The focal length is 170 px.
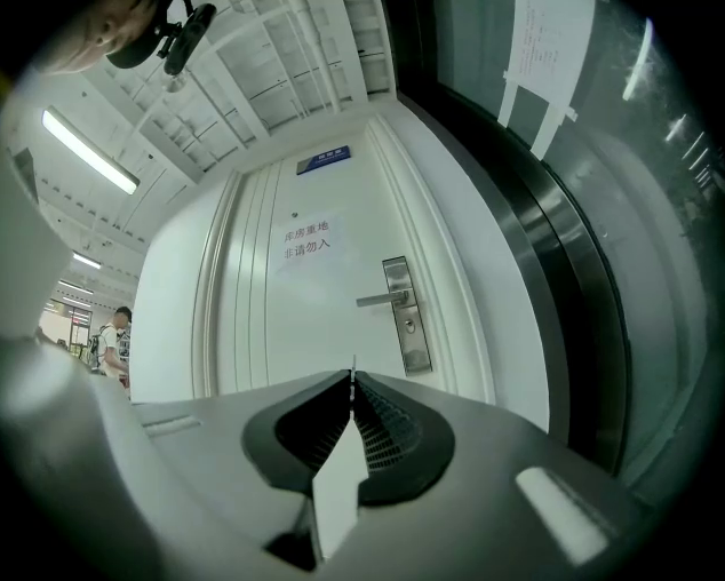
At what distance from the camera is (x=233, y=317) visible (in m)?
0.589

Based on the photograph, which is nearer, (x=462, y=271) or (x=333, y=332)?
(x=462, y=271)

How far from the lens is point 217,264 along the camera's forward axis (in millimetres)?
657

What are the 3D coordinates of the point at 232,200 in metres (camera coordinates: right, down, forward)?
(-0.738, -0.508, 0.773)

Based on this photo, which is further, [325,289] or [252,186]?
[252,186]

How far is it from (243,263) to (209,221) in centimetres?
46.7

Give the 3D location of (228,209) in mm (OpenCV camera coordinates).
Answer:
(-742, -443, 754)

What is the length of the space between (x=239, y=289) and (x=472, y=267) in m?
0.824

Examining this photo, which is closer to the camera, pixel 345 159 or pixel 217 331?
pixel 217 331

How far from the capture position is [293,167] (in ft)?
2.519

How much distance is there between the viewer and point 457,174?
0.505m

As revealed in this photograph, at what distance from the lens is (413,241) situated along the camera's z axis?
0.474m

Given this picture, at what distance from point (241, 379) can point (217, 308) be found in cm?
33.1

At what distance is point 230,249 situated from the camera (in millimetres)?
701

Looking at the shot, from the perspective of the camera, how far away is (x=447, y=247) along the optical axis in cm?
42.4

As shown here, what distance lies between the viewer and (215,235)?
69.8 cm

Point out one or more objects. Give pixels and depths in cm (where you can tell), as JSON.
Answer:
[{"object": "key", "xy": [353, 367]}, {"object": "lock plate", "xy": [407, 331], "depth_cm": 43.7}]

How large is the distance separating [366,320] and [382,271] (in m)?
0.152
